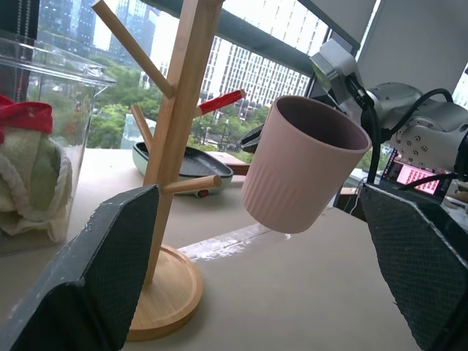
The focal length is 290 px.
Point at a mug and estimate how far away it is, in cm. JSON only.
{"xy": [311, 146], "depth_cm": 19.8}
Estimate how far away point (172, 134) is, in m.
0.221
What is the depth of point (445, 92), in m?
0.316
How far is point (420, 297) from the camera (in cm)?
6.9
